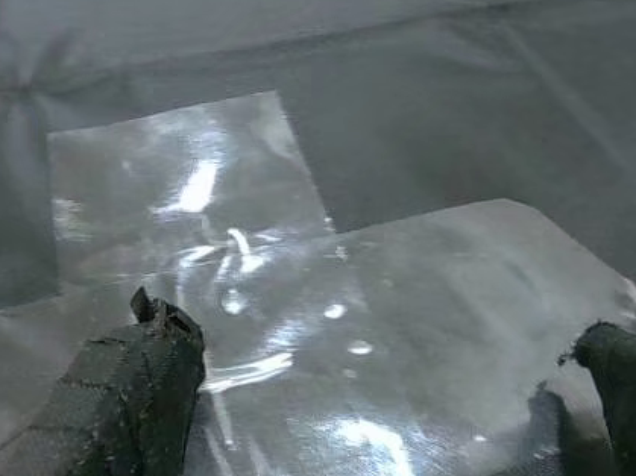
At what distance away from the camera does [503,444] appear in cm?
10.9

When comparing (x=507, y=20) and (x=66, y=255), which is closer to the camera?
(x=66, y=255)

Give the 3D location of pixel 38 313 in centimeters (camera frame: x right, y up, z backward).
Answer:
(-6.0, -1.6, -13.7)

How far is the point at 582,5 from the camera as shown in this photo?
22.4 centimetres

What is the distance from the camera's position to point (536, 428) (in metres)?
0.112

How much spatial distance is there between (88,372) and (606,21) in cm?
21.4

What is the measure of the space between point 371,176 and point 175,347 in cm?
9.2

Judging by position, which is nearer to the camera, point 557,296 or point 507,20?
point 557,296

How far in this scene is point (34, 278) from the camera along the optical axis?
0.144 metres

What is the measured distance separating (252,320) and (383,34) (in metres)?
0.124

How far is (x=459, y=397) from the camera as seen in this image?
0.116 m

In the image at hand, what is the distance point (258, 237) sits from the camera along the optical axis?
150 millimetres

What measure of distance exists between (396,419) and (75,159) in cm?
11.2

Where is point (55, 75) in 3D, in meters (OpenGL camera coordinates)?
(-0.079, 0.049, -0.195)

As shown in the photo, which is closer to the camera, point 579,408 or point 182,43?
point 579,408

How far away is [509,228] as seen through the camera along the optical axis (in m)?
0.153

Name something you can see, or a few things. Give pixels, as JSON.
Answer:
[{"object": "clear plastic sheet", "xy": [304, 344]}]

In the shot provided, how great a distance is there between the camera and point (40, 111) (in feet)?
0.605
